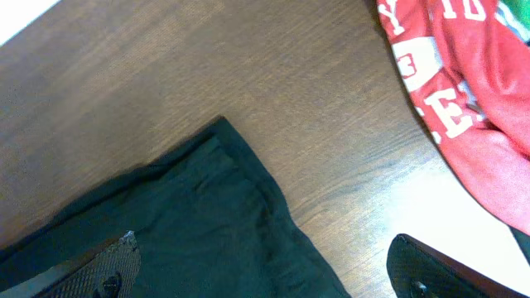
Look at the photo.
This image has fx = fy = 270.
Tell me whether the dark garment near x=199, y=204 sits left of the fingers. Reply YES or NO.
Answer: YES.
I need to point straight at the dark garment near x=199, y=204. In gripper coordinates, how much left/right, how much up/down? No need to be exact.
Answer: 78 millimetres to the left; 127 millimetres down.
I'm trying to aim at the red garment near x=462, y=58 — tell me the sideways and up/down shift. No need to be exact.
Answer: 204 millimetres to the right; 41 millimetres up.
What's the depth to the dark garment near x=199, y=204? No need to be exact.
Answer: 327 millimetres.
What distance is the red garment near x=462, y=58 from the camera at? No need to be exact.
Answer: 274 millimetres.
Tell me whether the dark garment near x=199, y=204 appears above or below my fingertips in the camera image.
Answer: Above.
